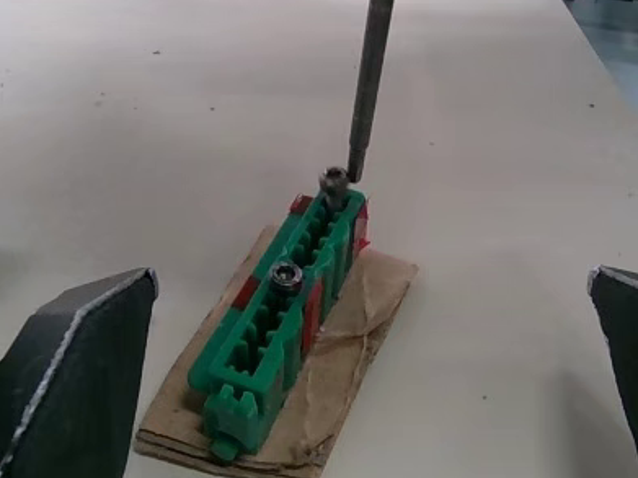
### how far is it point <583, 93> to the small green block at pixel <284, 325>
5.0 in.

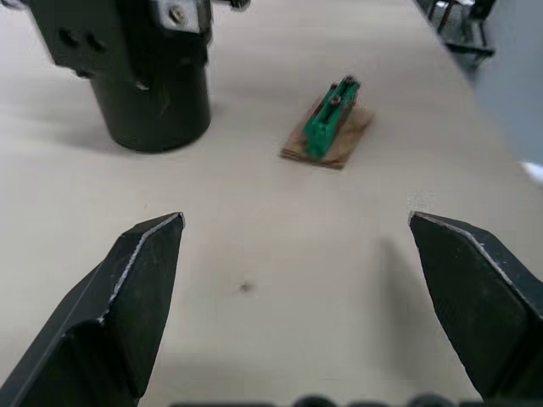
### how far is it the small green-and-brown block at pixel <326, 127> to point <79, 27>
3.7 in.

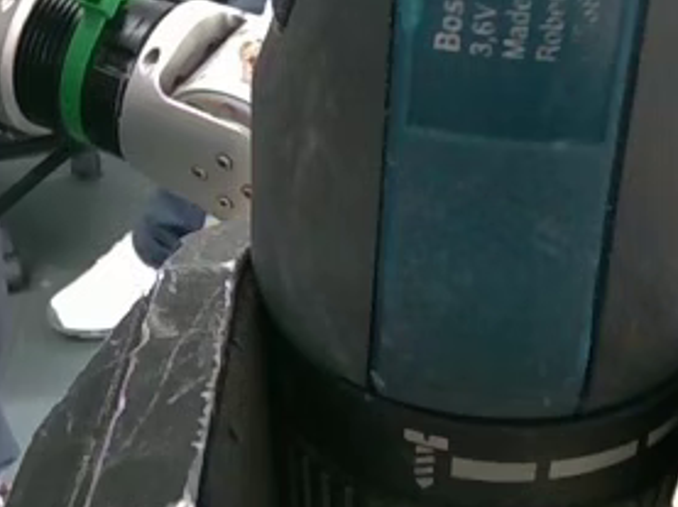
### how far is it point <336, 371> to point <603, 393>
0.8 in.

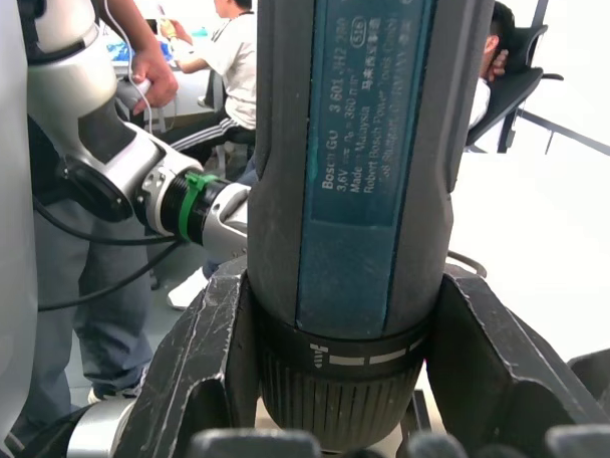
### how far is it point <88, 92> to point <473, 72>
9.7 in.

